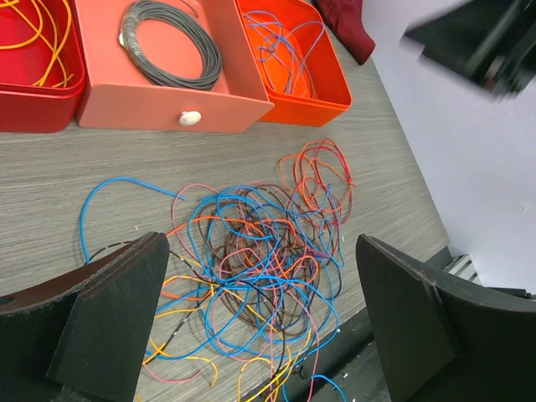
To line up with the pink box at pixel [120, 100], does the gripper go right or left?
Answer:
left
Based on the image, should the gripper go right or left to steer clear of the orange tray at pixel [302, 109]?
Answer:
left
Relative to where the orange tray at pixel [302, 109] is, is the pink box at pixel [120, 100] farther from the lens or closer to it?
Answer:
closer
